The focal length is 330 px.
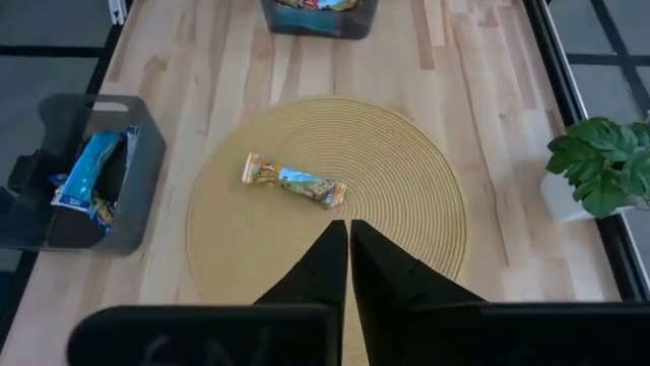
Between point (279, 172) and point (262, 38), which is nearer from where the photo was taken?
point (279, 172)

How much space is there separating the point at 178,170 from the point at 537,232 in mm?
489

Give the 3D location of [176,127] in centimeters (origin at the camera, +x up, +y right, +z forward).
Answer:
(7.8, -21.7, 48.9)

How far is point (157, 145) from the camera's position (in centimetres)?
45.1

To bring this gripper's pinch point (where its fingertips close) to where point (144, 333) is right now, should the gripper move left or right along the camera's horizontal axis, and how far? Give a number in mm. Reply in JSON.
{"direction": "left", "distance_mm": 30}

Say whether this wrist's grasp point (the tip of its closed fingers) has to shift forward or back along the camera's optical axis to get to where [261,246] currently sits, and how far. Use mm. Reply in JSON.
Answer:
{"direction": "forward", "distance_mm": 307}

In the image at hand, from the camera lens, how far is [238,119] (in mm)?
495

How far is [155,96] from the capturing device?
0.513 meters

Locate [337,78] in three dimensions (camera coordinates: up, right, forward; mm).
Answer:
(162, 24, 528)

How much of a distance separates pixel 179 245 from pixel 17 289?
19.3cm

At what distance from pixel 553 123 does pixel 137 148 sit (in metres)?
0.581

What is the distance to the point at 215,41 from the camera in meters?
0.560

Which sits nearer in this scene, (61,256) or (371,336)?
(371,336)

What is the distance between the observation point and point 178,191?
1.469 feet

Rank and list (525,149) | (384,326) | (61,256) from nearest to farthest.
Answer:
(384,326)
(61,256)
(525,149)

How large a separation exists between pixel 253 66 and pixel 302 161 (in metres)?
0.192

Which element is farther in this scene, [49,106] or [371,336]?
[49,106]

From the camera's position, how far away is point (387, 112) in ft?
1.644

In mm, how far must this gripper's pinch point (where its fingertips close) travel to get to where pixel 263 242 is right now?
327

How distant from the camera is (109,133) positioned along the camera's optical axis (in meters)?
0.456

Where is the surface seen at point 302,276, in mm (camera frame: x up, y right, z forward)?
(-20, -4, 68)

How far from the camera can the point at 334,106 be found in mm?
505

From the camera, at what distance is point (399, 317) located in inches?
2.40

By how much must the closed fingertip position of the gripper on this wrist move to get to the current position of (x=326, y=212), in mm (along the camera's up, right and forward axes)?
(-24, -6, 326)

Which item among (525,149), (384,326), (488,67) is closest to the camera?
(384,326)

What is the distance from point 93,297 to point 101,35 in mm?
462

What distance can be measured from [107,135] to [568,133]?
584 mm
